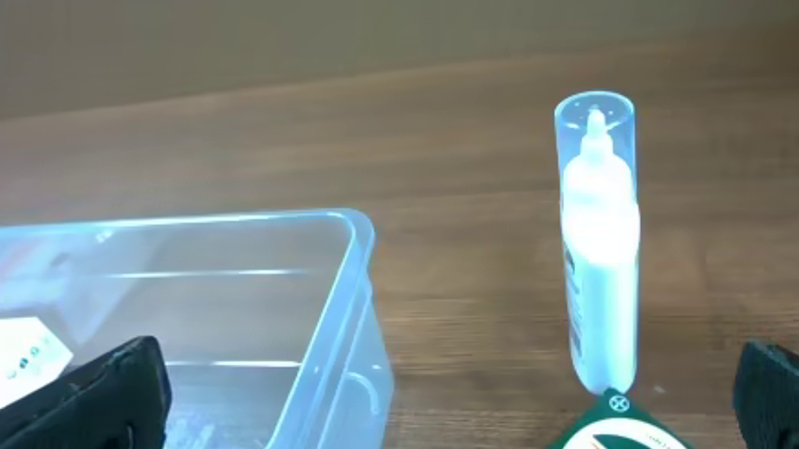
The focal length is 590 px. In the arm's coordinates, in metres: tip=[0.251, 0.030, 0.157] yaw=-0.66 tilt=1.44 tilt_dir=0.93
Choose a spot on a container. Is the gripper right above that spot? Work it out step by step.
Container: pixel (254, 289)
Spot straight below the gripper: below the image
Error right in the image ≈ -0.128 m
Error up in the image ≈ 0.152 m
Image right, in the arm's axes = (cos(yaw), sin(yaw)) = (cos(-0.66), sin(-0.66)) = (0.790, -0.613)
Image up, in the arm's axes = (-sin(yaw), cos(yaw)) = (0.613, 0.790)
Move = error right × image right + error up × image up = -0.128 × (0.790, -0.613) + 0.152 × (0.613, 0.790) = (-0.008, 0.199) m
Goal = tip + move = (0.251, 0.030) + (-0.008, 0.199) = (0.243, 0.229) m
Length of the move = √((-0.008)² + 0.199²) = 0.199 m
Lined up (within 0.02 m)? 0.199 ≥ 0.02, so no
